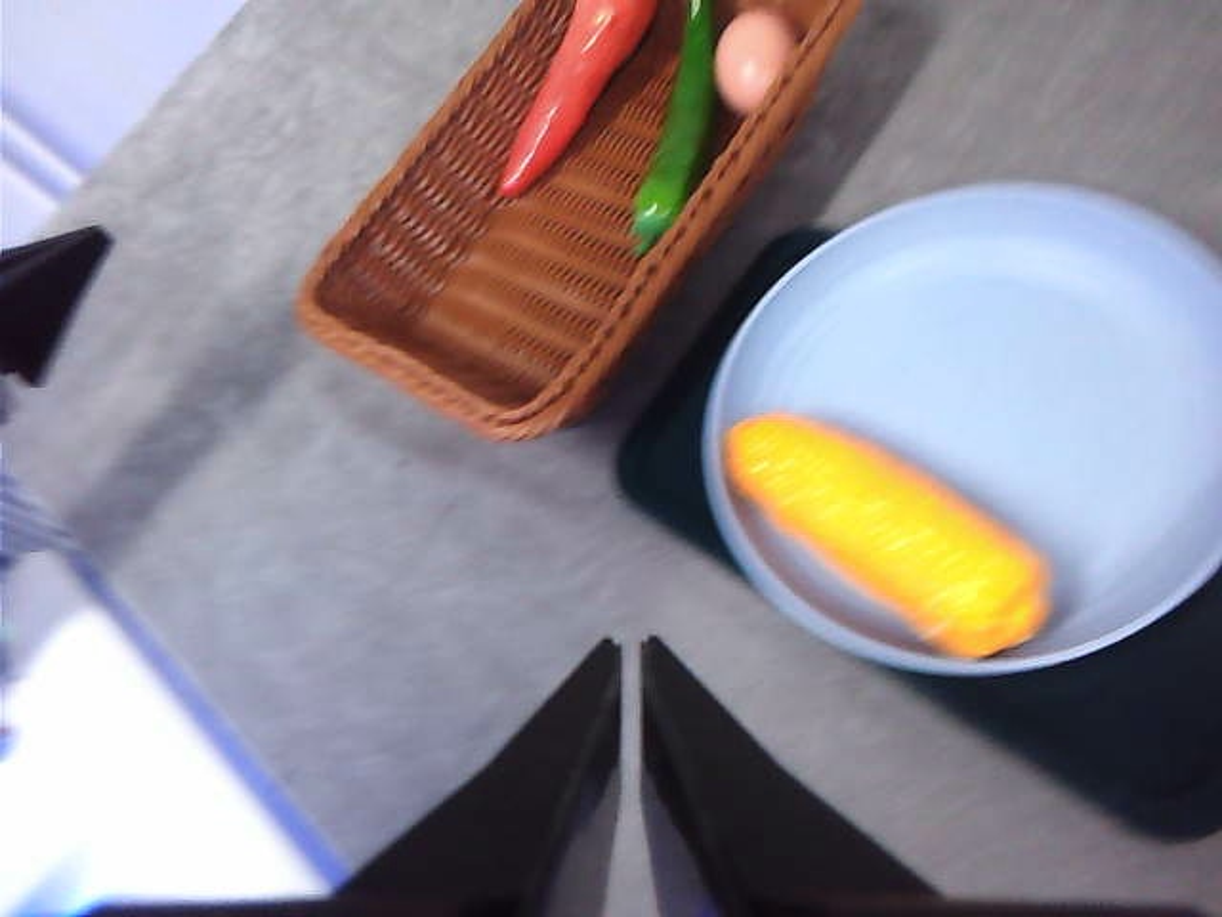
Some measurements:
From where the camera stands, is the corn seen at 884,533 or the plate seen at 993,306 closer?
The nearer one is the corn.
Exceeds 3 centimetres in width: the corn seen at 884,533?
yes
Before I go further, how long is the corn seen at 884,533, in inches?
Maybe 5.0 inches.
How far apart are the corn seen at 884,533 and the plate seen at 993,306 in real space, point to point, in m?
Around 0.127 metres, point to point.
